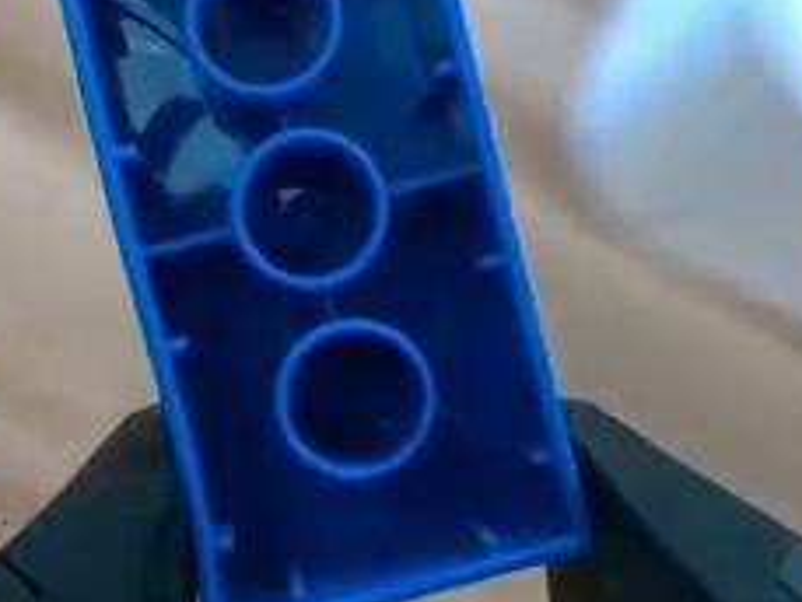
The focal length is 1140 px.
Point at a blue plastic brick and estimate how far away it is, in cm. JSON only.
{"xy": [281, 159], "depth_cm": 8.5}
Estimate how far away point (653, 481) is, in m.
0.087
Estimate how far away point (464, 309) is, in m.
0.089
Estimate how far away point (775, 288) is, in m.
0.245
